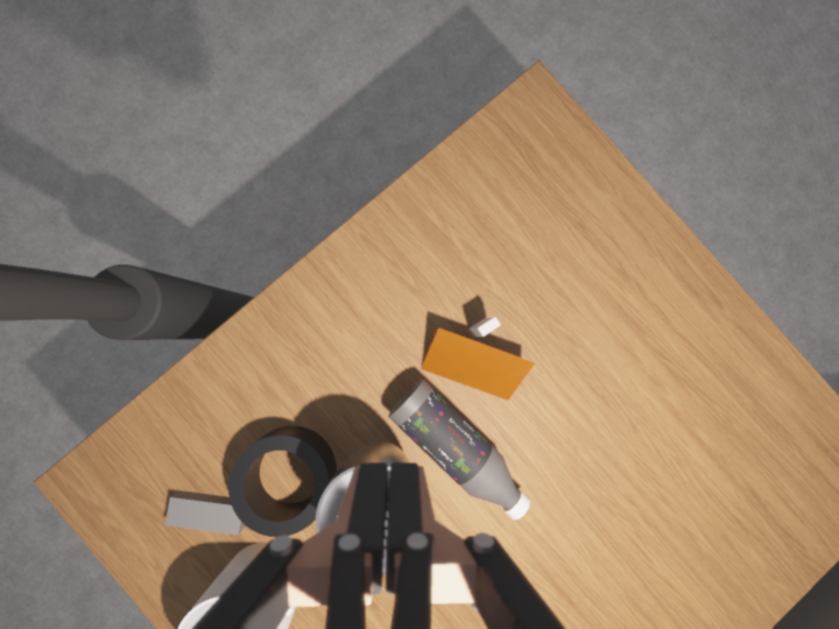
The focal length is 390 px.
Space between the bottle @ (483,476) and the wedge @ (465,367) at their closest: 1.7 centimetres
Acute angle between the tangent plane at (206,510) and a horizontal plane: 0°
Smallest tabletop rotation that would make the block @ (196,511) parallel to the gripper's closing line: 8°
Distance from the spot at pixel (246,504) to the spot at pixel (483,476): 25.8 centimetres
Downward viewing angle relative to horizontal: 86°
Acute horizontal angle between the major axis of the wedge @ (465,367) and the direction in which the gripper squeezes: 19°
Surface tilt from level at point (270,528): 1°
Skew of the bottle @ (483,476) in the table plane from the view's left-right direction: 44°
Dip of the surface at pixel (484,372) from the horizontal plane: 44°
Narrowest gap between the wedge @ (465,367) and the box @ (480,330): 0.7 centimetres
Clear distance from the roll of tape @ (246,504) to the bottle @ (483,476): 8.3 centimetres
